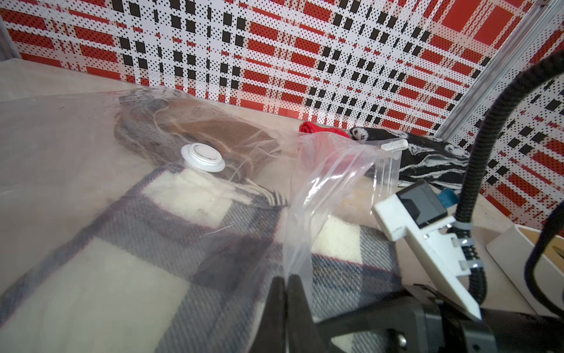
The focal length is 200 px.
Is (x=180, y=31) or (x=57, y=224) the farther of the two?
(x=180, y=31)

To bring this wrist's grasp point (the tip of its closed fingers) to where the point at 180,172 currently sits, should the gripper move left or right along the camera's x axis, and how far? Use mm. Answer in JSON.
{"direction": "left", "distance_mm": 127}

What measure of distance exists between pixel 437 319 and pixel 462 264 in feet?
0.132

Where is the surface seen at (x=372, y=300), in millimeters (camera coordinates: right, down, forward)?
(67, 90, 151)

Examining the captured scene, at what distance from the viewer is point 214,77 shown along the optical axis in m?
0.533

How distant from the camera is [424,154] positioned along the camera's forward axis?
1.461 feet

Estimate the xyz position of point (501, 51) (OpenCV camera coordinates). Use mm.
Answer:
(646, -343, 584)

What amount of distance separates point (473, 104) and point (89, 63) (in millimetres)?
1106

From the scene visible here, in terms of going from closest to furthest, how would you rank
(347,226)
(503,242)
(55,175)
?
(347,226) < (55,175) < (503,242)

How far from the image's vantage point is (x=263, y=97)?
58.7cm

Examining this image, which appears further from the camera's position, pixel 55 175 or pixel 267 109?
pixel 267 109

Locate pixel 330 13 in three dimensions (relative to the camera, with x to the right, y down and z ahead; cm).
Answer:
(11.4, -36.8, 48.3)

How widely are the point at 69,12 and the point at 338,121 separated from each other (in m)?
0.697

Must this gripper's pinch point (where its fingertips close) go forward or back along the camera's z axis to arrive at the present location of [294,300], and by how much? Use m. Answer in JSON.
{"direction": "back", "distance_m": 0.018}

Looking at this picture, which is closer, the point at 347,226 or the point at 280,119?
the point at 347,226

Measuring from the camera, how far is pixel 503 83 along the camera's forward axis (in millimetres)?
595

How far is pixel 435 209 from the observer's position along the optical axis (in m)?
0.146

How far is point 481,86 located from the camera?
0.633 meters

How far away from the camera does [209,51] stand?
1.619 ft

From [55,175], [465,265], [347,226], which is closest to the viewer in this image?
[465,265]

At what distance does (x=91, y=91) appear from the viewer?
0.398 meters

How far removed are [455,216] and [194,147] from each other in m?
0.287

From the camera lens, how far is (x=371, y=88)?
2.027 ft

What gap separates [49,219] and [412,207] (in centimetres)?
32.9

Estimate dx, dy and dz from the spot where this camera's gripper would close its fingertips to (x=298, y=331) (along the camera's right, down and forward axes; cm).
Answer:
(0.5, -0.3, -3.2)

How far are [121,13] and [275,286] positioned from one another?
60.3cm

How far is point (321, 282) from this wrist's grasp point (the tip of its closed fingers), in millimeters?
76
